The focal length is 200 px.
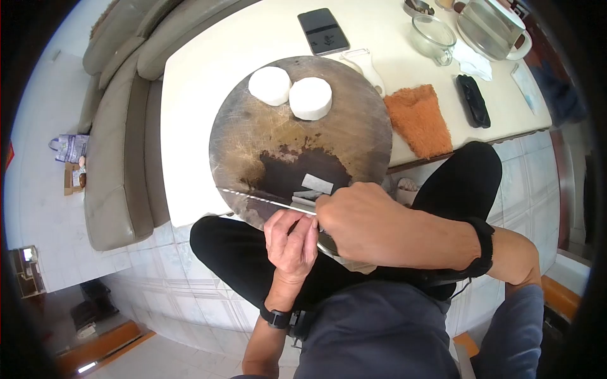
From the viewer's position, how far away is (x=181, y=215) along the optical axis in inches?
15.89

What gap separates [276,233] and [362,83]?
25.9 centimetres

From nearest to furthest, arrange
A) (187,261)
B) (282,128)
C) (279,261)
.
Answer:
(279,261), (282,128), (187,261)

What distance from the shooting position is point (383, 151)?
0.844 ft

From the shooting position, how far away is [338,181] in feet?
0.899

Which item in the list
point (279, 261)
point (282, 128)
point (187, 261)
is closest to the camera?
point (279, 261)

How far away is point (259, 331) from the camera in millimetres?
285

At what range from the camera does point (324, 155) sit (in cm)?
27.9

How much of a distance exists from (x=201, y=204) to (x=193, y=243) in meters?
0.097

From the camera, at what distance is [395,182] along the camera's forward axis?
72.3cm

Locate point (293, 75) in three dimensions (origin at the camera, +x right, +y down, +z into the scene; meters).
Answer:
(-0.015, -0.213, 0.283)

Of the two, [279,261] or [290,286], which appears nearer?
[279,261]

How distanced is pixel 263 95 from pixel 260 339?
413 millimetres

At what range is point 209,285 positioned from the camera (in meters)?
0.977

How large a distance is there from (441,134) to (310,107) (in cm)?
22.2

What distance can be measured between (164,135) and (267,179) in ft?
1.241

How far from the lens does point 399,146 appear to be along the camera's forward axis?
0.942 feet

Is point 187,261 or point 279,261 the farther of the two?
point 187,261

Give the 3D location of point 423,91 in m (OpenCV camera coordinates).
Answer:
(0.206, -0.184, 0.244)

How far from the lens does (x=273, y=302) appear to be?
0.300 m

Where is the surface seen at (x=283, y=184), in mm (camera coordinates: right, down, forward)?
(-29, -23, 293)

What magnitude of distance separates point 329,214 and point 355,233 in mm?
30

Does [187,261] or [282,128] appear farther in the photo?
[187,261]
